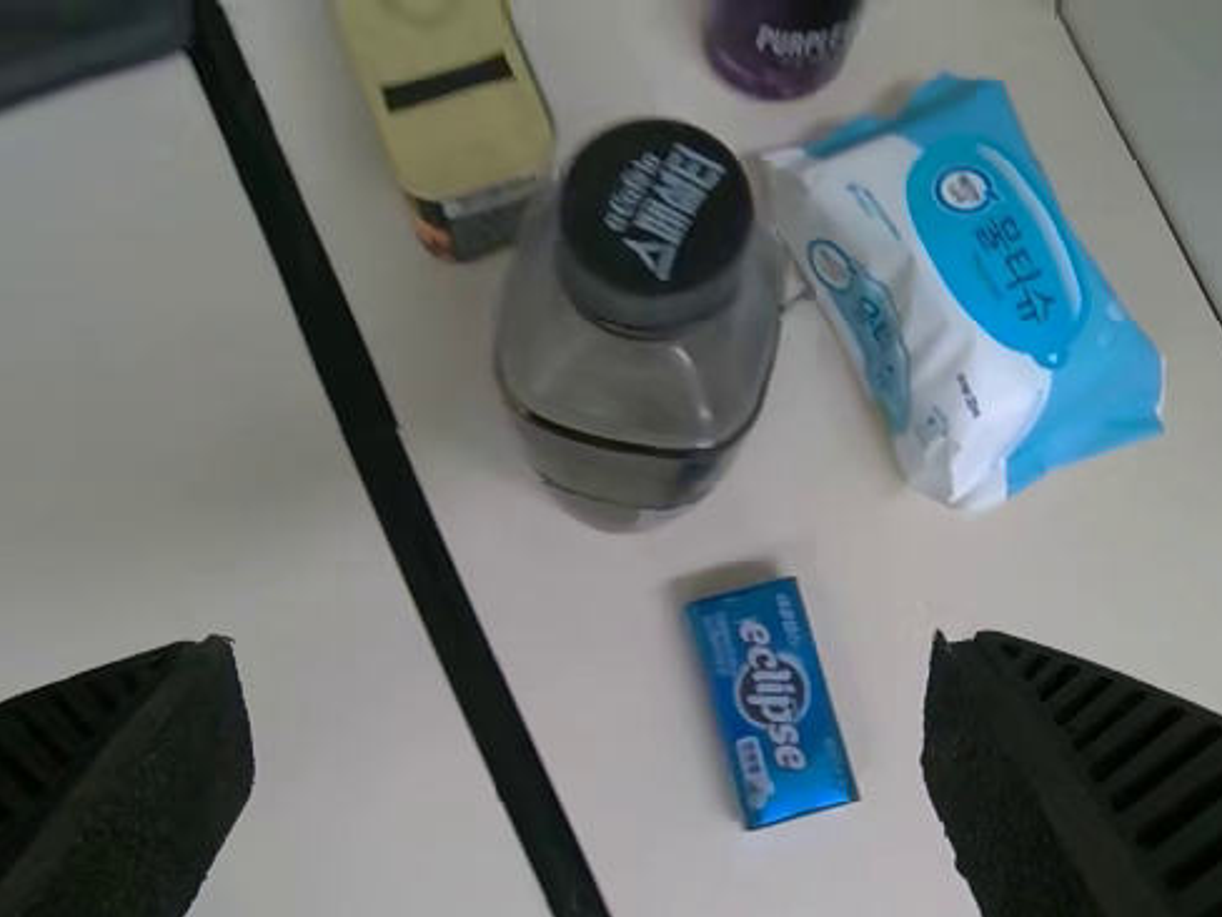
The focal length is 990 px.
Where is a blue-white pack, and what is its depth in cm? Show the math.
Position in the image: (1002, 364)
Endpoints: (850, 352), (1072, 236)
Size in the image = sqrt((1072 - 850)**2 + (352 - 236)**2) = 250 px
Actual size ~ 8.3 cm
Distance from the camera = focal length * actual size / size in the image = 990 * 8.3 / 250 = 32.9 cm
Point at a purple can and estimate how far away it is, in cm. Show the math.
Position in the image: (775, 48)
Endpoints: (707, 50), (845, 50)
Size in the image = 845 - 707 = 138 px
Actual size ~ 5.2 cm
Distance from the camera = focal length * actual size / size in the image = 990 * 5.2 / 138 = 37.3 cm
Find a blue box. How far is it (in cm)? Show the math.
Position in the image: (752, 632)
Endpoints: (739, 590), (802, 812)
Size in the image = sqrt((802 - 739)**2 + (812 - 590)**2) = 231 px
Actual size ~ 7.5 cm
Distance from the camera = focal length * actual size / size in the image = 990 * 7.5 / 231 = 32.1 cm
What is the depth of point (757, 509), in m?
0.356
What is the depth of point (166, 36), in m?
0.357
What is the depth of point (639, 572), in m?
0.350
